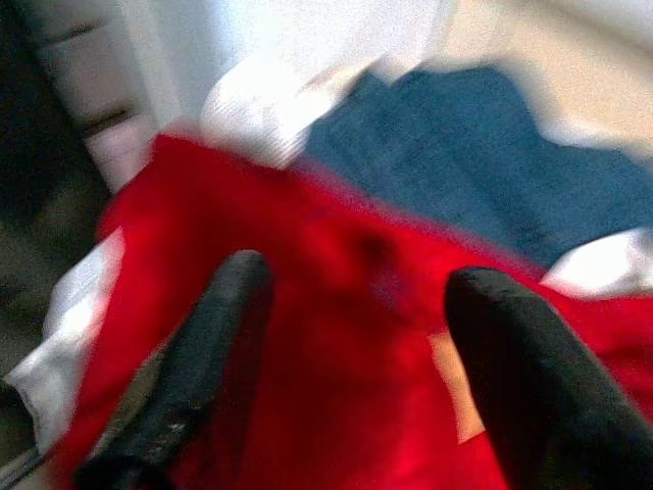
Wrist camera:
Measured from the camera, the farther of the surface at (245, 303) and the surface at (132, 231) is the surface at (132, 231).
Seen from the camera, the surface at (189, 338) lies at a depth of sixty-five millimetres.
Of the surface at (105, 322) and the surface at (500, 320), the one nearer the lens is the surface at (500, 320).
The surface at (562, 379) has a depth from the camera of sixty millimetres.
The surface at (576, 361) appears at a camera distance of sixty-two millimetres.
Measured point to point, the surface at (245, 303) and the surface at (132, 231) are one hundred twelve millimetres apart.
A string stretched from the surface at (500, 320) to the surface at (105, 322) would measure one hundred thirty-four millimetres.
